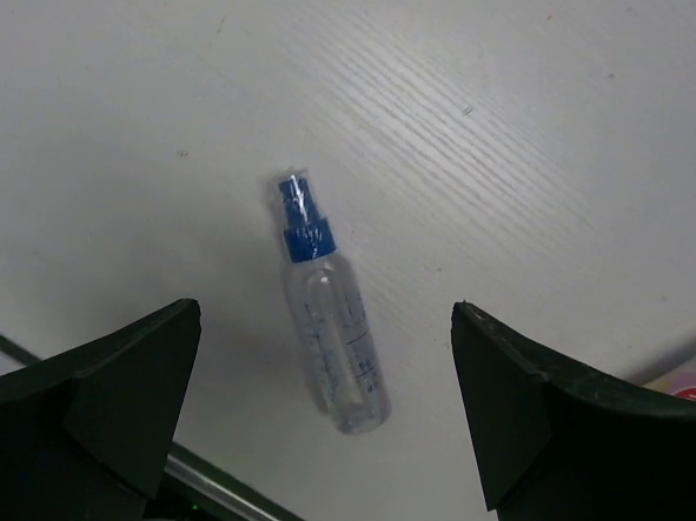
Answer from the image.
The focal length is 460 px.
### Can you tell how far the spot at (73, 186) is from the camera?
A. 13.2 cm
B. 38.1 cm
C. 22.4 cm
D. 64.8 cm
C

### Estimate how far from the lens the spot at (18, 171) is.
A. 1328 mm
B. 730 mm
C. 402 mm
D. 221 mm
D

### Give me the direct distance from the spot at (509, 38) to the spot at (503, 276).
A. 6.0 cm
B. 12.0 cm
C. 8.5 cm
B

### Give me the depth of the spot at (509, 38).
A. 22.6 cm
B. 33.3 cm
A

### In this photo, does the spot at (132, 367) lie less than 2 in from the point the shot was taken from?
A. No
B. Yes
A

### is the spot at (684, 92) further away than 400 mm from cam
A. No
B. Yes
A

